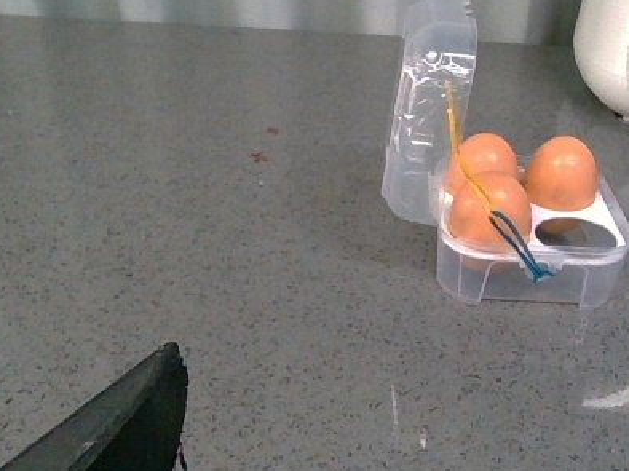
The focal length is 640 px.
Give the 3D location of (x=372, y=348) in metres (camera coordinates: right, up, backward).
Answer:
(0.028, -0.053, -0.299)

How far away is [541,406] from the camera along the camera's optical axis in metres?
0.264

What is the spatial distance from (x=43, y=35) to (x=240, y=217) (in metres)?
0.489

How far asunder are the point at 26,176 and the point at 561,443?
1.245 ft

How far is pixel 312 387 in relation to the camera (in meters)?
0.279

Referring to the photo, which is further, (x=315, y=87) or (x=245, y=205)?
(x=315, y=87)

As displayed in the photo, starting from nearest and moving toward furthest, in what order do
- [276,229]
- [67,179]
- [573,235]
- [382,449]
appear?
[382,449], [573,235], [276,229], [67,179]

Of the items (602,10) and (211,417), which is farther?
(602,10)

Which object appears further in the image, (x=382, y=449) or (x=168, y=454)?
(x=382, y=449)

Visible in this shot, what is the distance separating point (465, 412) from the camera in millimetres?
263

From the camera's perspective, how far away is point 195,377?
286 millimetres

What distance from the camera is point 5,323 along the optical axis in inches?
12.63

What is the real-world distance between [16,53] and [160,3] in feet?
0.559

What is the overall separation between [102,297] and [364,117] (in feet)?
0.942

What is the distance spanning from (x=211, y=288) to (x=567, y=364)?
0.183 meters

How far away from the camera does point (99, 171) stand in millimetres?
459

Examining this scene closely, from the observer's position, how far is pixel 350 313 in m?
0.321

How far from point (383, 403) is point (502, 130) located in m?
0.321

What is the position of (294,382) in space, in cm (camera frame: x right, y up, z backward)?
(-0.8, -6.4, -28.2)

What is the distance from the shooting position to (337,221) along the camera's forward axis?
397mm

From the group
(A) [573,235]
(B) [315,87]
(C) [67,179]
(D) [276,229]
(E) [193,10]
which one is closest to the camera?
(A) [573,235]

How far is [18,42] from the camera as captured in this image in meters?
0.730

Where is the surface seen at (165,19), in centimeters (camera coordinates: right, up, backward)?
(-17.6, 25.7, -78.2)
